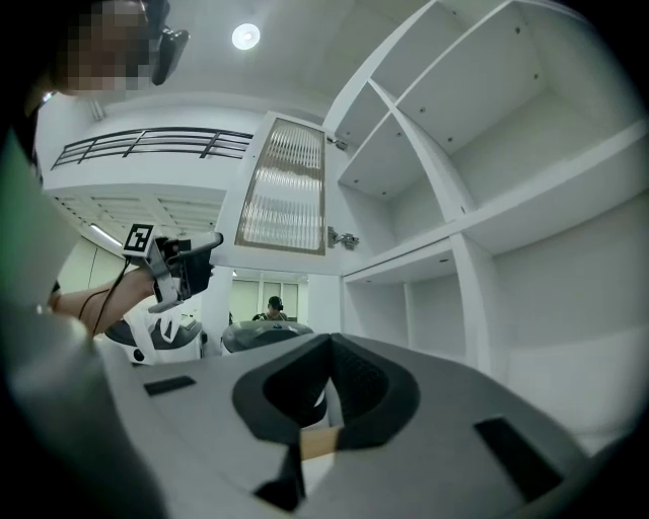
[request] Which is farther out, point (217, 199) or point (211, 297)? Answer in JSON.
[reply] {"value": "point (217, 199)"}
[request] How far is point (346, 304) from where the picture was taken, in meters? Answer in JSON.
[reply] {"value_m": 0.36}
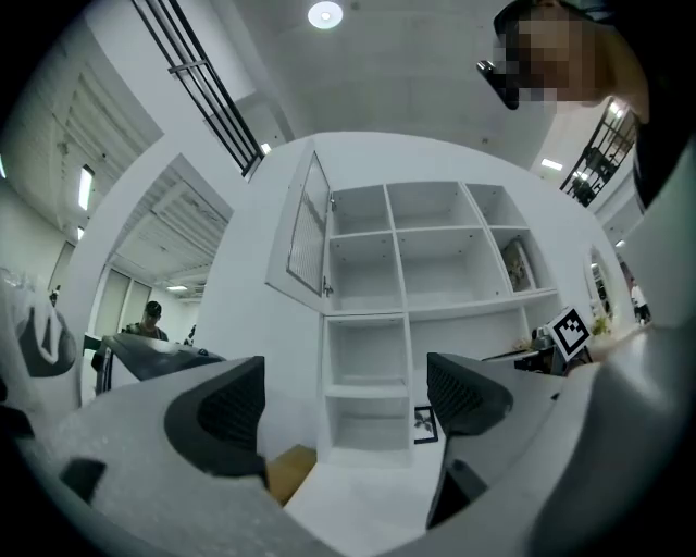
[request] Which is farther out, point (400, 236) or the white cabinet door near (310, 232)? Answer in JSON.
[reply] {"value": "point (400, 236)"}
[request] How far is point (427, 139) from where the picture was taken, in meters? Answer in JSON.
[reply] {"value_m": 1.37}
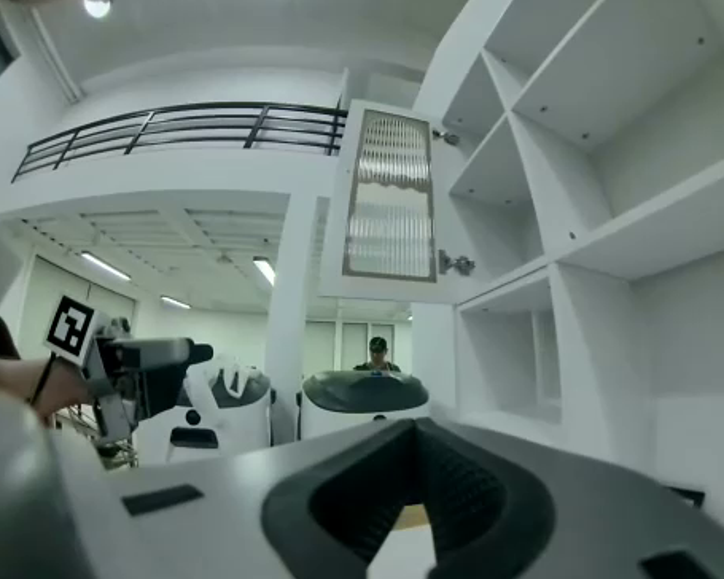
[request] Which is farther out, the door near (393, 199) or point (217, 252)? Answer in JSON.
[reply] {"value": "point (217, 252)"}
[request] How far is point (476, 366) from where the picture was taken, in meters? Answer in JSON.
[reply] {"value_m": 0.47}
